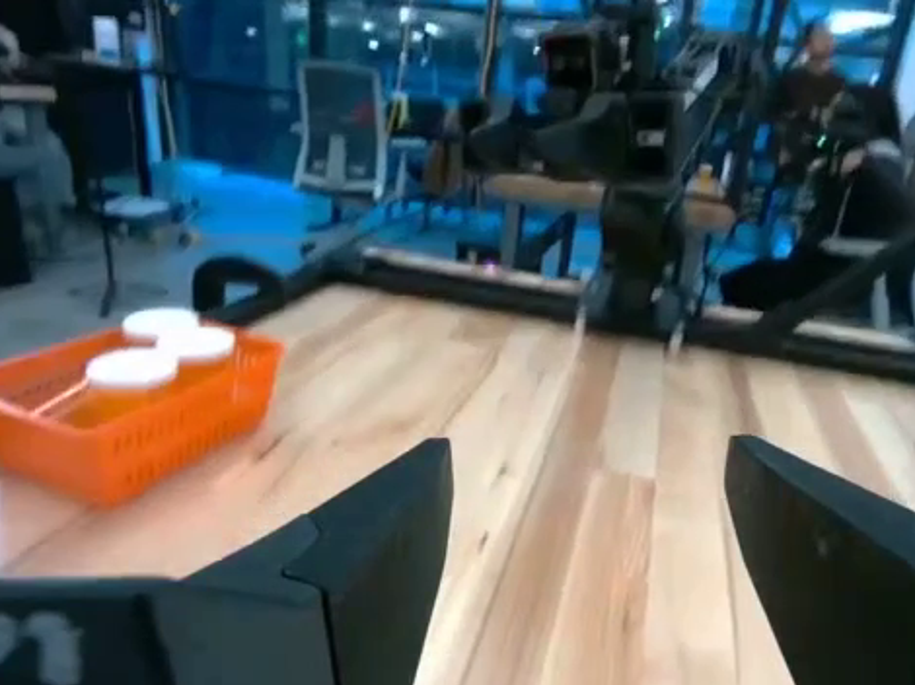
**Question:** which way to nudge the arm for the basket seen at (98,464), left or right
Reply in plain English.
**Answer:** The side of the gripper that the basket is on is the left.

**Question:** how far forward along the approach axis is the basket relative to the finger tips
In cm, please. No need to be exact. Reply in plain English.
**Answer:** The approach-axis offset between the TCP and the basket is 19 cm.

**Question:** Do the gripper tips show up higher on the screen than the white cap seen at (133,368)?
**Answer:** No.

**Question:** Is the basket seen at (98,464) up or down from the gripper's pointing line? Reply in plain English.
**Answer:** In the gripper's own frame, pointing straight at the basket seen at (98,464) requires the gripper to move down.

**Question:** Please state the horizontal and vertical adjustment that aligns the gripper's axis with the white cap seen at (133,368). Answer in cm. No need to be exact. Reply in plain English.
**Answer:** Aligning the claw with the white cap seen at (133,368) in the gripper frame takes 24 cm left and 7 cm down.

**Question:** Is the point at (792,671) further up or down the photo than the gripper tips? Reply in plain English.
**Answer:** The point at (792,671) is further down in the photo.

